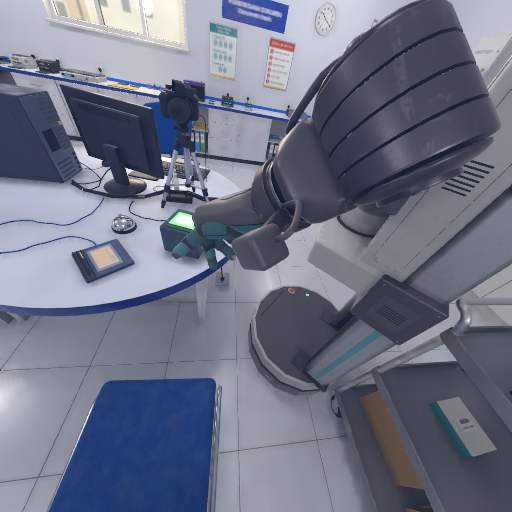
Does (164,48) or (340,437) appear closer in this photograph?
(340,437)

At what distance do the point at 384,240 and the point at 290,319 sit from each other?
0.840 meters

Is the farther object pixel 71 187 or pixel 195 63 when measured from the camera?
pixel 195 63

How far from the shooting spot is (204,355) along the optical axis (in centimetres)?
118.5

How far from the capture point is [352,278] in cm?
54.6

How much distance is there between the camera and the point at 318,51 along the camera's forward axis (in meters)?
2.983

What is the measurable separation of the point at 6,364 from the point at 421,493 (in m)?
2.050

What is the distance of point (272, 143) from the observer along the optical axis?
342.6 cm

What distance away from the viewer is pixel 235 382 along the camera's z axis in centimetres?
111.1

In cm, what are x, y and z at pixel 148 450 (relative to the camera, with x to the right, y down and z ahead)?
(-31.2, 56.5, 56.0)

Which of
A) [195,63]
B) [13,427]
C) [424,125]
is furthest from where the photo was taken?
[195,63]

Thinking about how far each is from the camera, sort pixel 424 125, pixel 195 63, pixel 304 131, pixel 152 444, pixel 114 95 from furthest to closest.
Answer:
pixel 195 63 > pixel 114 95 > pixel 152 444 > pixel 304 131 > pixel 424 125

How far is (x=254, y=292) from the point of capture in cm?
157.8

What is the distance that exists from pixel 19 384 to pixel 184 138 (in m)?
1.434

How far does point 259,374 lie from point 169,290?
0.852 m

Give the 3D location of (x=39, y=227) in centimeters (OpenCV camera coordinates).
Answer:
(-80.9, -10.7, 72.0)

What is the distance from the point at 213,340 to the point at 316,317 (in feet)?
2.231

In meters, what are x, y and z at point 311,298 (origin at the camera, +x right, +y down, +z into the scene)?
(0.378, 0.290, 1.313)

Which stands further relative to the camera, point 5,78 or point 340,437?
point 5,78

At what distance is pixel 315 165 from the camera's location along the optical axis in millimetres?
124

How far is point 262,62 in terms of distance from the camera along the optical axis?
3011 millimetres

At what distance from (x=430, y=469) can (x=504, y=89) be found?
980 millimetres

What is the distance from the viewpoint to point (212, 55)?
9.506 feet
